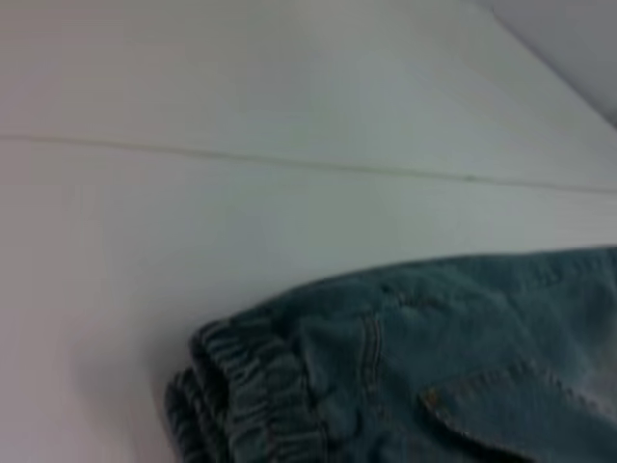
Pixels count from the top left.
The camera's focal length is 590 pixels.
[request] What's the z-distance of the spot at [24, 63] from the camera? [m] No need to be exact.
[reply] 0.39m
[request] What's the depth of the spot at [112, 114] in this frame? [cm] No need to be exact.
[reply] 40cm
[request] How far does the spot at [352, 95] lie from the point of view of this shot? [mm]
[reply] 588mm
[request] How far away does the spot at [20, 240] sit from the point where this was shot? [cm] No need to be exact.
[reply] 29cm
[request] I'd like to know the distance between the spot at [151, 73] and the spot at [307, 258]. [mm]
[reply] 198mm
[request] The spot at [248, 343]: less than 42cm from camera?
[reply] yes
